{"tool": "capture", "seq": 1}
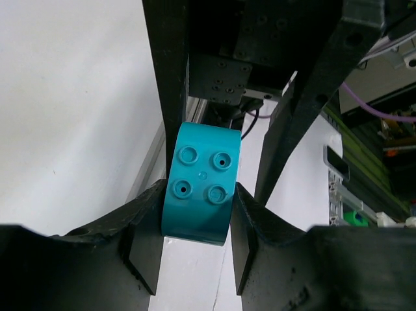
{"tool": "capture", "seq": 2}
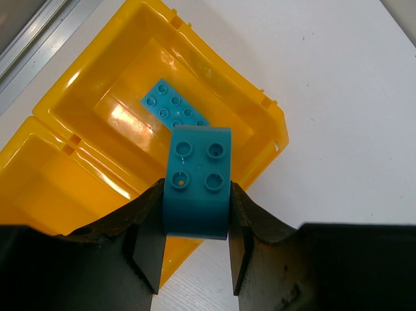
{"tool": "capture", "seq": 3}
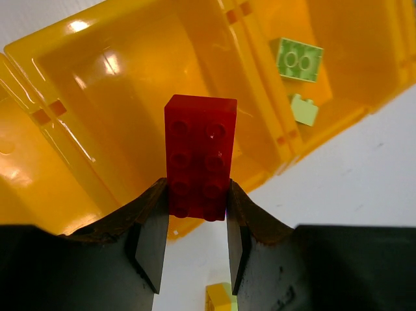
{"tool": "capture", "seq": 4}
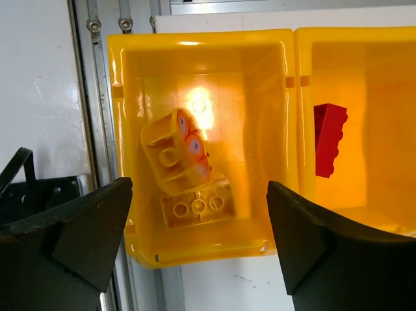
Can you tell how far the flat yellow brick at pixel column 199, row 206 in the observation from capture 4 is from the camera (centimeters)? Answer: The depth is 22.2 cm.
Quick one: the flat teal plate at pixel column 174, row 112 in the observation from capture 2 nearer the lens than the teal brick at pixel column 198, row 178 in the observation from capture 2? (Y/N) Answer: N.
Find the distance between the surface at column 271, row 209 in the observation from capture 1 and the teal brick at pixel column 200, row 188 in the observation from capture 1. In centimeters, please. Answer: approx 52.5 cm
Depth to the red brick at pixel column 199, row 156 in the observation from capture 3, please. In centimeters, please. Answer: Looks like 12.0 cm.
